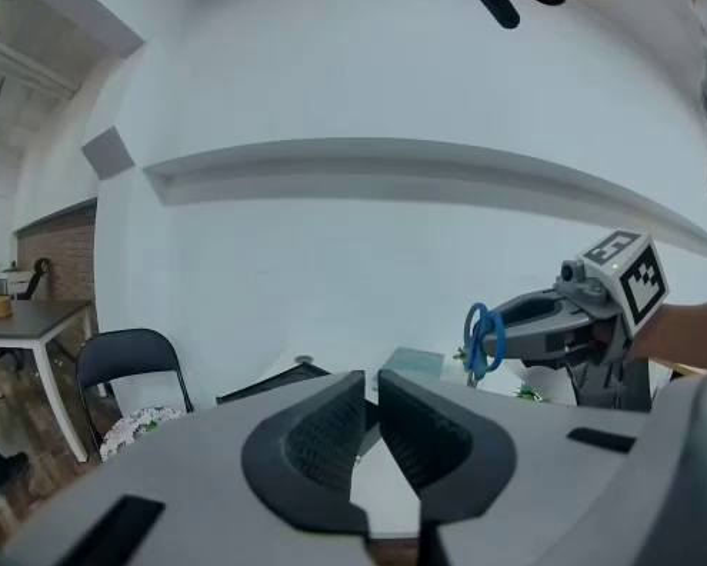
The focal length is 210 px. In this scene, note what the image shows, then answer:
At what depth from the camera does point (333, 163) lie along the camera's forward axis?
2.389 feet

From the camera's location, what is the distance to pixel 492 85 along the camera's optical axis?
481mm

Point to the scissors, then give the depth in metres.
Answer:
(482,340), 0.182 metres

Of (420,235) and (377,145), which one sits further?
(420,235)

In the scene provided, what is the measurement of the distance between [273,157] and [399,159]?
46.9 cm

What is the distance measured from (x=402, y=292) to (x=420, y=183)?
0.403 metres

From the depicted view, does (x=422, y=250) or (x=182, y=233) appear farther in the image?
(x=182, y=233)

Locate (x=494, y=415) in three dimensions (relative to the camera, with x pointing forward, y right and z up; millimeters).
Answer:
(55, 44, -43)

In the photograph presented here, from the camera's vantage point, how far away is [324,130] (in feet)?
1.876

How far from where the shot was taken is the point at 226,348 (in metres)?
0.866

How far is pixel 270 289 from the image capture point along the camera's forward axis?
810 millimetres

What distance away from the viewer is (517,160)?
0.548m

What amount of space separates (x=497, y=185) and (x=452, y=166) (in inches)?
7.81

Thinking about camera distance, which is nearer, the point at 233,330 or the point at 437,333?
the point at 437,333

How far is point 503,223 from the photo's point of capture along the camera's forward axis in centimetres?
69.1

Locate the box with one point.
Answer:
[272, 383]

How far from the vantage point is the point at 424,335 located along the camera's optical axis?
30.45 inches

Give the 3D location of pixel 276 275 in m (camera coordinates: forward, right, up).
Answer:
(0.801, -0.293, 0.028)

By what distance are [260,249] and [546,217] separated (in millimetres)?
1161
